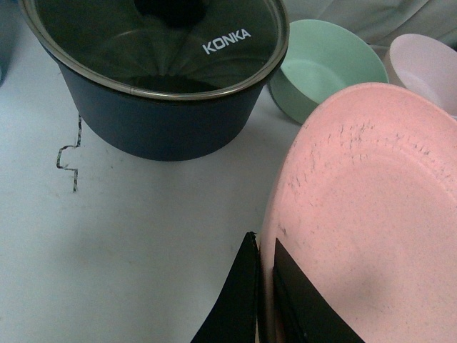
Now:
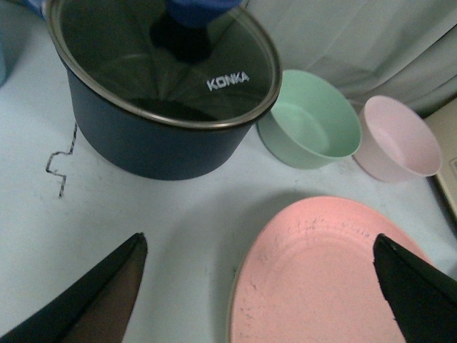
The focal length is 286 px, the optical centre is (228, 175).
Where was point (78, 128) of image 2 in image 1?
[82, 119]
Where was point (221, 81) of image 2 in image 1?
[218, 43]
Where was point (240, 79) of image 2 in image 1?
[240, 37]
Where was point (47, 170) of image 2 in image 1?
[58, 166]
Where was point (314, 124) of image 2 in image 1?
[333, 78]
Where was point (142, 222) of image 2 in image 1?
[160, 206]
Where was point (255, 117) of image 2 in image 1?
[264, 77]
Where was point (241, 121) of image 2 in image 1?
[249, 84]
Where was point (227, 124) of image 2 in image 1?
[233, 90]
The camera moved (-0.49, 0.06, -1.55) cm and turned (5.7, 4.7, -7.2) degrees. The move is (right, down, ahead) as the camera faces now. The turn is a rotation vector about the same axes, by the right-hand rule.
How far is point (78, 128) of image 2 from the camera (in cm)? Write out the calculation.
Same point in image 1: (82, 119)
Lens distortion: small
Without the rotation = (82, 119) rotated by (-5.7, -4.7, 7.2) degrees = (61, 126)
Parallax in x = 61 − 78 = -17 px
Pixels from centre = 61 − 228 = -167 px
Depth = (focal length × move right − pixels from centre × move ahead) / parallax = (286 × (-0.49) − (-167) × (-1.55)) / (-17) = (-140.14 − 258.85) / (-17) = -398.99 / (-17) = 23.5 cm
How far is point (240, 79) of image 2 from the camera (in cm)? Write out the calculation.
Same point in image 1: (240, 37)
Lens distortion: small
Without the rotation = (240, 37) rotated by (-5.7, -4.7, 7.2) degrees = (231, 72)
Parallax in x = 231 − 240 = -9 px, too small to triangulate
Depth ≈ 20.5 cm
